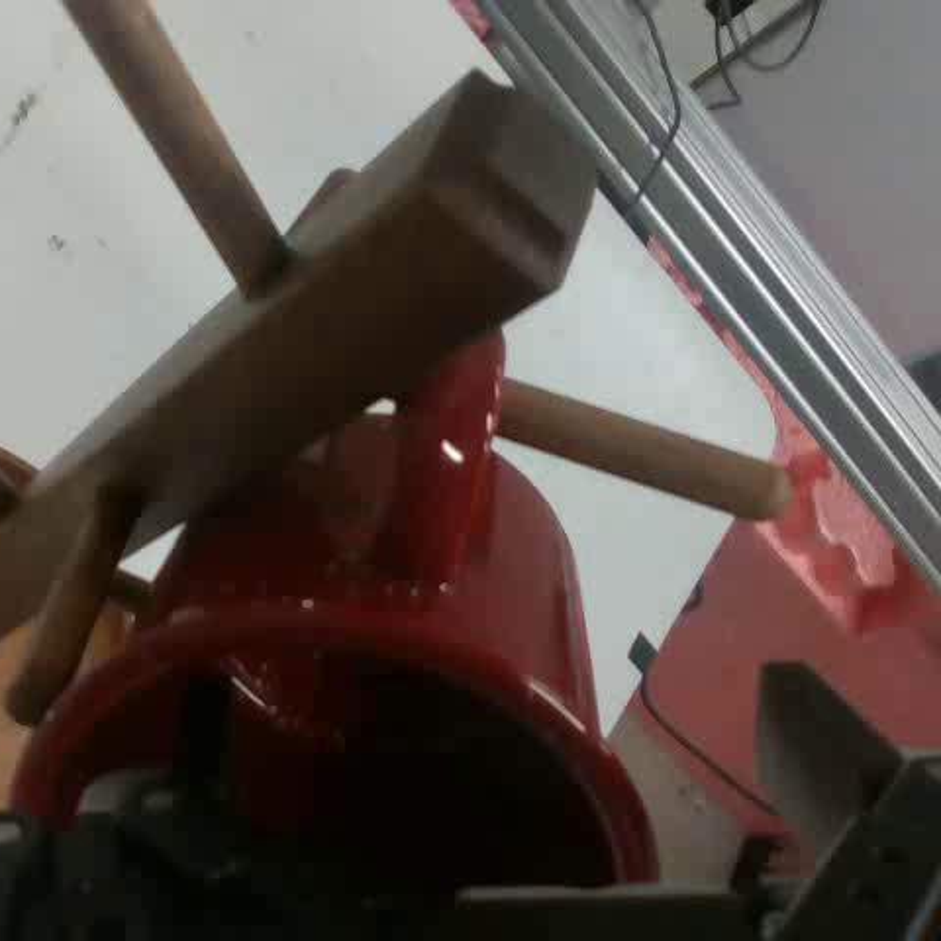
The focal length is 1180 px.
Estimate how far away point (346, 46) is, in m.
0.61
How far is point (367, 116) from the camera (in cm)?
60.2
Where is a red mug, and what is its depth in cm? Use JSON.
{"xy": [381, 593], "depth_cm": 17.3}
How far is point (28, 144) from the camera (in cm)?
49.0
